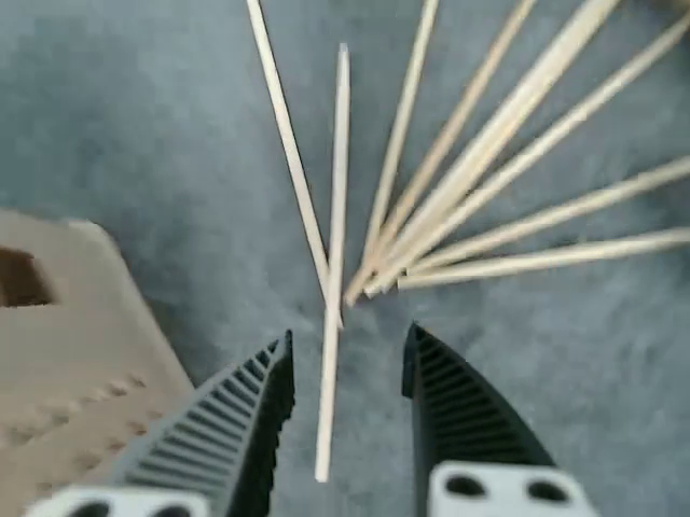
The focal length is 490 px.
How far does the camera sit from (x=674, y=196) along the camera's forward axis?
18.1 cm

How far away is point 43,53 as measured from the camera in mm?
185

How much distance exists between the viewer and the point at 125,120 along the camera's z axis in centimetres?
18.5

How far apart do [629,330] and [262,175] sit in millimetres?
151

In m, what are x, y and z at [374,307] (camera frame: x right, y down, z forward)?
(0.016, 0.022, 0.190)

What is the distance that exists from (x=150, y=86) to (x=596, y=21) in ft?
0.536

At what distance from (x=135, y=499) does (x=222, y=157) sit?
0.444 feet

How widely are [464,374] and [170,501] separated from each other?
0.060 meters

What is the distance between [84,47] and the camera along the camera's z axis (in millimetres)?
184

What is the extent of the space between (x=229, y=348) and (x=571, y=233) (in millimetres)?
139

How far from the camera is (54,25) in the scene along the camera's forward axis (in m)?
0.184

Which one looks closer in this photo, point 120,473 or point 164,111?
point 120,473

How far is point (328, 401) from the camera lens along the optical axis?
19.4 centimetres

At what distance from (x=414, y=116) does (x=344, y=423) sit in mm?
123

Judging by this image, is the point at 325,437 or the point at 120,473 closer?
the point at 120,473

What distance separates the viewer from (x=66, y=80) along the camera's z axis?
0.607 ft

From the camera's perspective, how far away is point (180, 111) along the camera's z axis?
0.184 meters

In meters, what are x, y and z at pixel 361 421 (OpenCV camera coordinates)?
(0.011, 0.068, 0.196)

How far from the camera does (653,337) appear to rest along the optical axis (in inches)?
7.30

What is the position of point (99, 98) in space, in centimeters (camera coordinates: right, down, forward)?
(-8.8, -5.8, 18.5)
